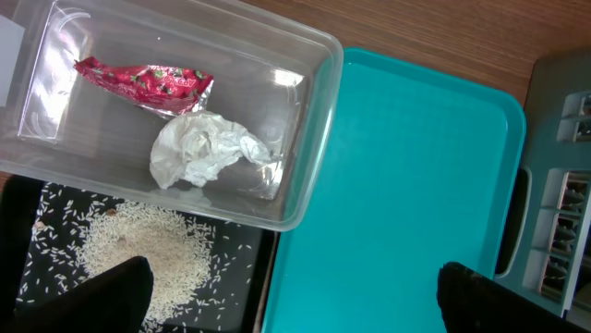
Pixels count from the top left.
Operator: How far is the fingertip position from the red snack wrapper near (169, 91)?
1) 29.4 centimetres 2) 15.6 centimetres 3) 55.3 centimetres 4) 8.3 centimetres
Robot: 1
Operator: If the hand keeps moving straight where it points, how far until the fingertips are level with the white napkin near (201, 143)?
1) 13.7 centimetres 2) 23.1 centimetres 3) 65.7 centimetres 4) 38.9 centimetres
Robot: 2
Operator: How far do I shift left or right to line up with the white napkin?
1) right: 10.3 centimetres 2) left: 10.3 centimetres
Robot: 2
